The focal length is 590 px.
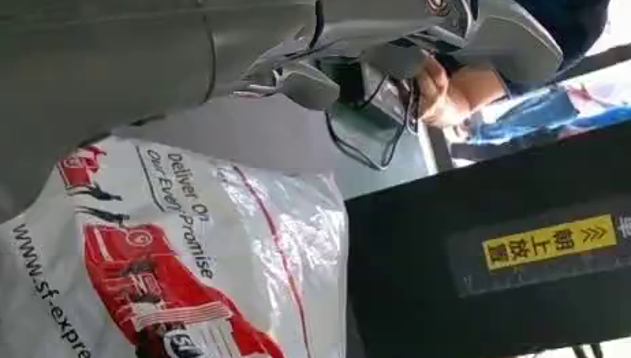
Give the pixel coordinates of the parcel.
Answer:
[193, 349]

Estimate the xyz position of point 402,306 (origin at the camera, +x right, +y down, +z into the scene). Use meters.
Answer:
(0.068, 0.100, 0.450)

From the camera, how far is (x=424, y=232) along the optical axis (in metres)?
0.437

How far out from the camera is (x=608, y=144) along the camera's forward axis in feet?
1.199

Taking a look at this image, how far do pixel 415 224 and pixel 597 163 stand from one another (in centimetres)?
14.0

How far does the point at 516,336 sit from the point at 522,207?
9.6 cm

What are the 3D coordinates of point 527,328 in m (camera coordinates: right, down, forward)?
(0.153, 0.108, 0.400)

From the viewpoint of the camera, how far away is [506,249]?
40.6 centimetres

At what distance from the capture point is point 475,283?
1.373ft

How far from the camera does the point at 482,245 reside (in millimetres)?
414

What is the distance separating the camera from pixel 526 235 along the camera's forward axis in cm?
39.7

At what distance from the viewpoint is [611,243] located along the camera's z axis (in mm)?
367

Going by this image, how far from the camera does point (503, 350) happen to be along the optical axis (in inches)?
16.16
